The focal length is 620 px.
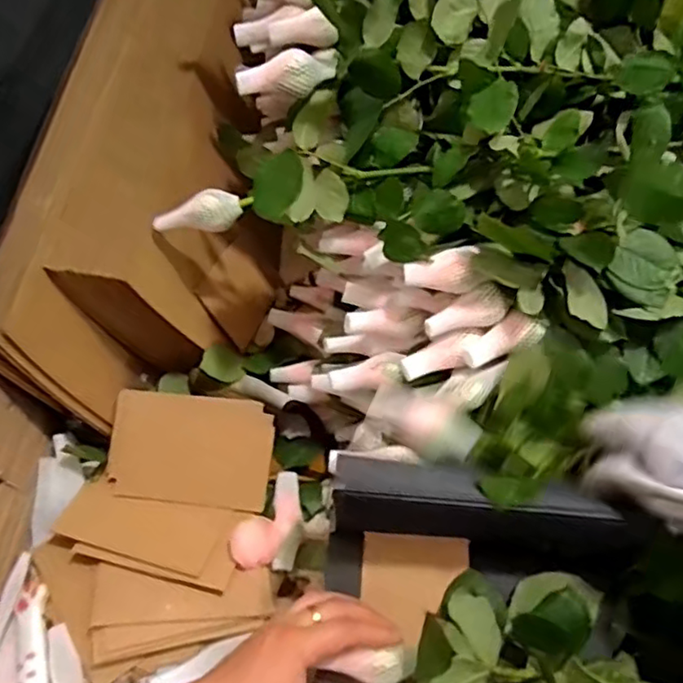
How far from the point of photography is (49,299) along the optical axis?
51.3cm

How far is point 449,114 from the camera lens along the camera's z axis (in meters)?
0.543

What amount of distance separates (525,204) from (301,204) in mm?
179

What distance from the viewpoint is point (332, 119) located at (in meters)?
0.564

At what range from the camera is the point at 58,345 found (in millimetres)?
534

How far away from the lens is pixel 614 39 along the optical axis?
53.8 centimetres

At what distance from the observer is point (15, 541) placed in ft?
1.830

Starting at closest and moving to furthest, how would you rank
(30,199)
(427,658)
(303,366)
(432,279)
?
(427,658) → (432,279) → (30,199) → (303,366)

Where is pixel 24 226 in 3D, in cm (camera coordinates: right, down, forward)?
(-26.6, -9.7, 52.0)

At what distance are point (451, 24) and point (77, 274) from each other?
0.378 meters

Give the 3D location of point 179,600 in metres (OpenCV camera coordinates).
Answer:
(-0.138, 0.221, 0.529)

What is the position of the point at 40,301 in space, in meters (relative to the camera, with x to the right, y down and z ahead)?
(-0.245, -0.033, 0.504)

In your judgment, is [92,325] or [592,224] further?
[92,325]

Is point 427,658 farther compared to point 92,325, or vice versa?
point 92,325

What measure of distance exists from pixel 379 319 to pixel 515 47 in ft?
0.863

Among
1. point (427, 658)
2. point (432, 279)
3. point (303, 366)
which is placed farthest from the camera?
point (303, 366)

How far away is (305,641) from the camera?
404 mm

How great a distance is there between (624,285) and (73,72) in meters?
0.552

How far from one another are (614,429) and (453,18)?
0.351m

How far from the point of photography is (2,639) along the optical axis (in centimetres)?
53.0

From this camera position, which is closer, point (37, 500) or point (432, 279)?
point (432, 279)

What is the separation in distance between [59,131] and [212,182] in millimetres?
158

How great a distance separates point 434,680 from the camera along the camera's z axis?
40.2 centimetres
